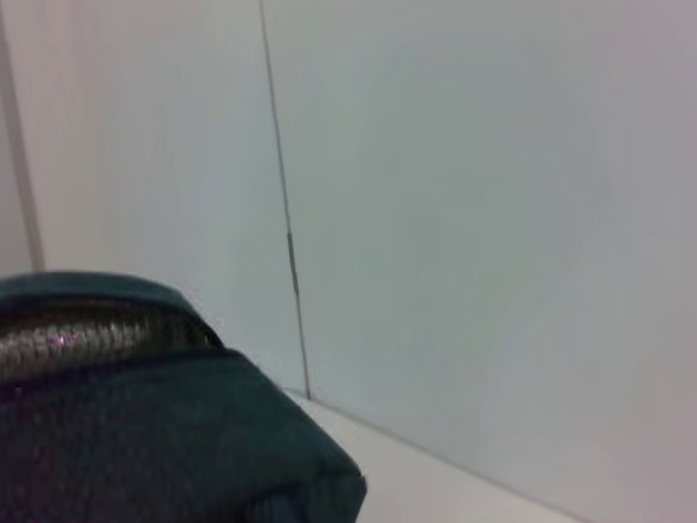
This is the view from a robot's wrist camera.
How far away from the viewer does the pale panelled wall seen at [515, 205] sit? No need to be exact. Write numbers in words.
thirty-eight centimetres
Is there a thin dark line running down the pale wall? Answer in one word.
Yes
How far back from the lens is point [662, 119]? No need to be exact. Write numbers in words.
thirty-one centimetres
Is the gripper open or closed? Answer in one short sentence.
I can't tell, because no gripper jaws can be clearly made out.
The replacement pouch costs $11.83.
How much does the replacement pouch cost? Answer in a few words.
It costs $11.83.
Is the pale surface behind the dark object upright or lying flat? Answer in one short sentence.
It is upright.
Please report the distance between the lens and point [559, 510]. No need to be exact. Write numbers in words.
forty-one centimetres
